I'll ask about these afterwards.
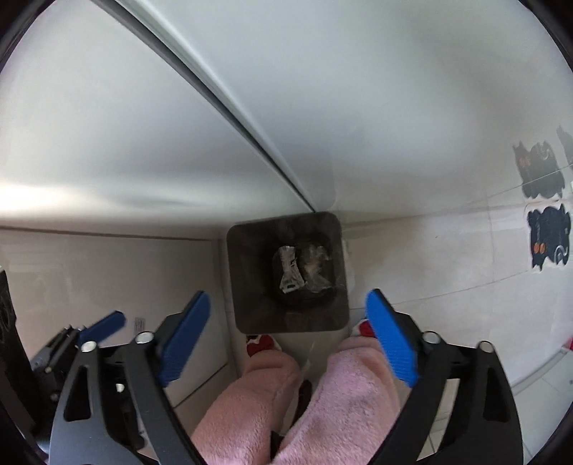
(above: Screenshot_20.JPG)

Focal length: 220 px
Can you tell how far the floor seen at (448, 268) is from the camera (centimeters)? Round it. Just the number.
58
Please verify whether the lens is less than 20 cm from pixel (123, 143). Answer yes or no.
Yes.
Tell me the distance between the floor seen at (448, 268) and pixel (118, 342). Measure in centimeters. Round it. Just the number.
91
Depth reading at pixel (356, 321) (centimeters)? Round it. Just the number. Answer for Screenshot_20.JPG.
64
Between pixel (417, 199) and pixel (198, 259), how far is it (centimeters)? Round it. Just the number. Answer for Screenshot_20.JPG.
58
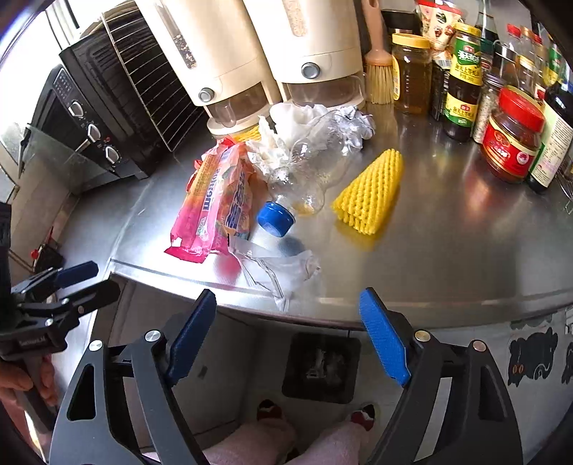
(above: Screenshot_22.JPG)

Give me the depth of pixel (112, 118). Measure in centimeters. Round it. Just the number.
26
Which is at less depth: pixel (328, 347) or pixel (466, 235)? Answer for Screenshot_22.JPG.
pixel (466, 235)
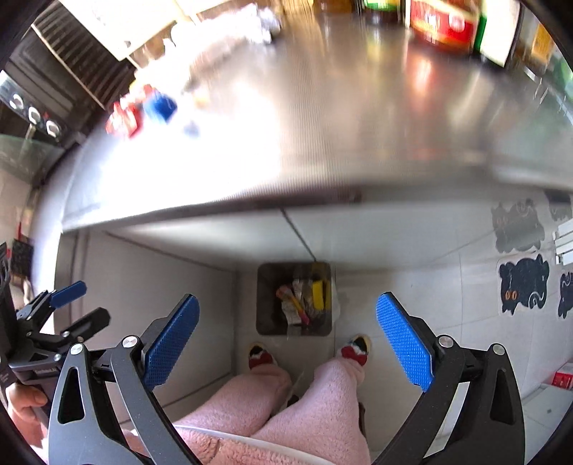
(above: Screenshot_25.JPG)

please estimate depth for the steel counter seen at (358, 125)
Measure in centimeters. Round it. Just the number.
13
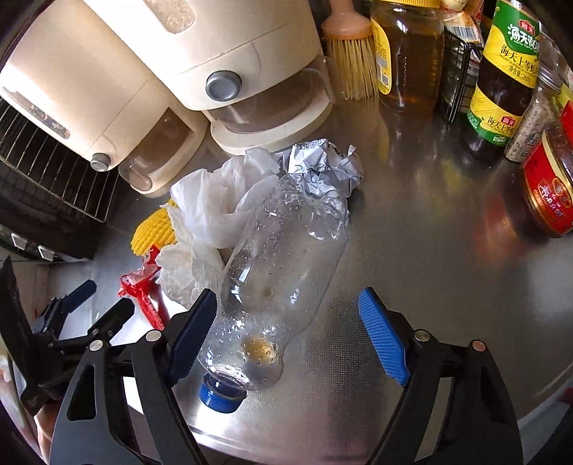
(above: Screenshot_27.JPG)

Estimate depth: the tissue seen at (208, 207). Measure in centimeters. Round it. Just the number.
14
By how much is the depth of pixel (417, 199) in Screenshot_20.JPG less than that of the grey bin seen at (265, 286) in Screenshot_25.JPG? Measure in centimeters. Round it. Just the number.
30
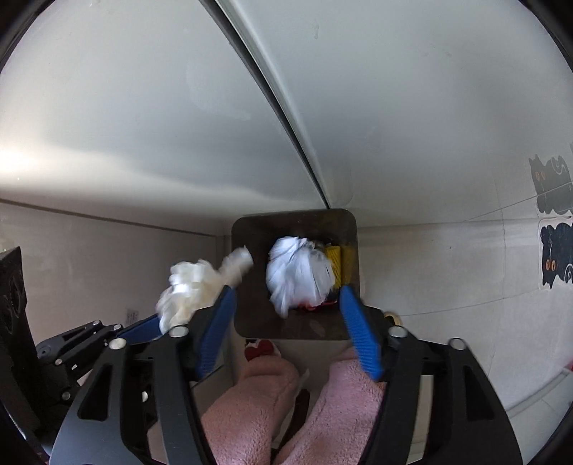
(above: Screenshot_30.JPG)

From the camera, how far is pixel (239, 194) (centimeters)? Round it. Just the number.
24
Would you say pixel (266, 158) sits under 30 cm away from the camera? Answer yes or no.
Yes.
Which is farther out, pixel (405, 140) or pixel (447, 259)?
pixel (447, 259)
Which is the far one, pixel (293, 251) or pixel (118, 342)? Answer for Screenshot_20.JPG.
pixel (293, 251)
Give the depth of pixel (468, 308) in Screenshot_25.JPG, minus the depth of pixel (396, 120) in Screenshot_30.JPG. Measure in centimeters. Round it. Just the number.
58
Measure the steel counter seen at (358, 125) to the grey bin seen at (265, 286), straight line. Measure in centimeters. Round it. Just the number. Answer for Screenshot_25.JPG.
55
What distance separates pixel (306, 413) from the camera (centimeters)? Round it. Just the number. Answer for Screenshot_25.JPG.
35
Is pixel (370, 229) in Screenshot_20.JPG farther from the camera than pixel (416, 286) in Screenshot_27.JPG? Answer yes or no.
Yes.
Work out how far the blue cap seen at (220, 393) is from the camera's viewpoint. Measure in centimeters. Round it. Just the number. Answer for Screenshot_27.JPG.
11
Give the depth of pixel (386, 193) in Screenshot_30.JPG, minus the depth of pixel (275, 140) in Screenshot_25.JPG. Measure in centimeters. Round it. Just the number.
11
